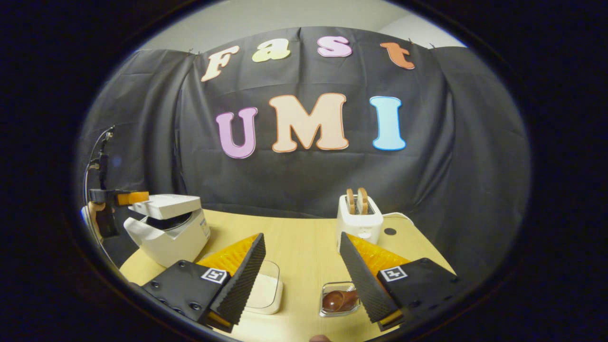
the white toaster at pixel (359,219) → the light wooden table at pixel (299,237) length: 26.6cm
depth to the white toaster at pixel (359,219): 39.2cm
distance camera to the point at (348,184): 74.0cm
